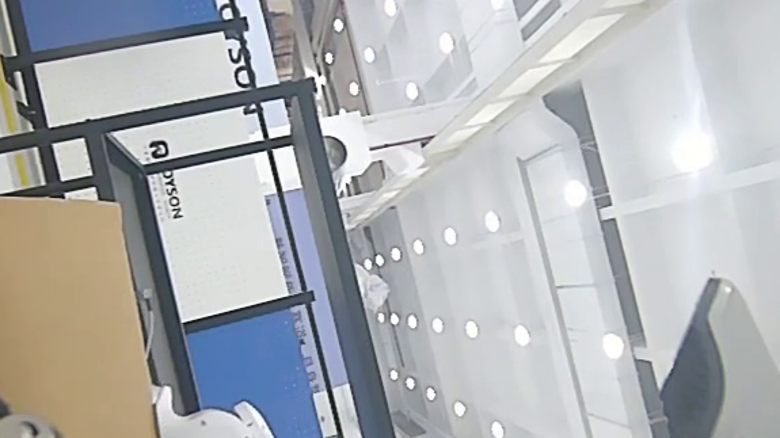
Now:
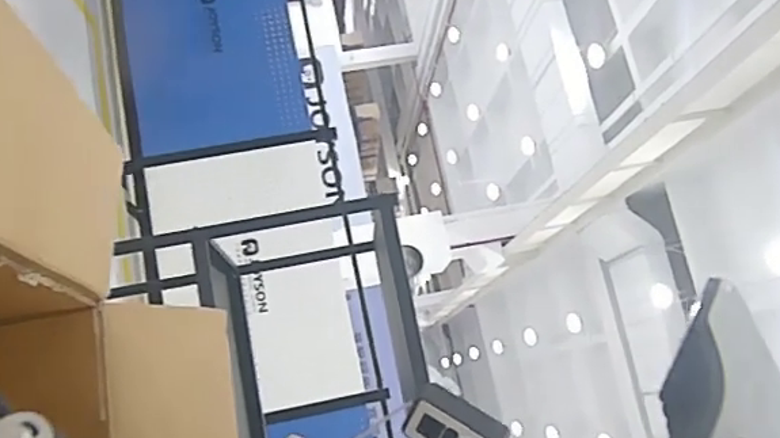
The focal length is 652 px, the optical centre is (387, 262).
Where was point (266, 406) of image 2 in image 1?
[185, 315]
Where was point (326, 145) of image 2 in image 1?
[236, 42]
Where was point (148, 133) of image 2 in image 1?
[34, 24]
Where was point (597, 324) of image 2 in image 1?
[514, 222]
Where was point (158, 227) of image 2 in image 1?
[50, 124]
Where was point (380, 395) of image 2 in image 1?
[304, 298]
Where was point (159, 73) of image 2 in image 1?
out of view
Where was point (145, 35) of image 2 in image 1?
out of view
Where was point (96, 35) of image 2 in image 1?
out of view
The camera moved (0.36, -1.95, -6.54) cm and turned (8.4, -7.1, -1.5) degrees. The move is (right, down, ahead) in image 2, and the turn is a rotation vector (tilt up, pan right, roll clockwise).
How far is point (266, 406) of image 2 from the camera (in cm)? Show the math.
Same point in image 1: (185, 315)
Lens distortion: small
Corrected for the turn = (185, 315) rotated by (-8.4, 7.1, 1.5) degrees = (265, 406)
Disparity in x = 265 - 266 = -1 px, too small to triangulate
Depth ~ 327.6 cm
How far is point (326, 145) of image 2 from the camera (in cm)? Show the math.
Same point in image 1: (236, 42)
Lens distortion: small
Corrected for the turn = (236, 42) rotated by (-8.4, 7.1, 1.5) degrees = (327, 145)
Disparity in x = 327 - 326 = 1 px, too small to triangulate
Depth ~ 357.0 cm
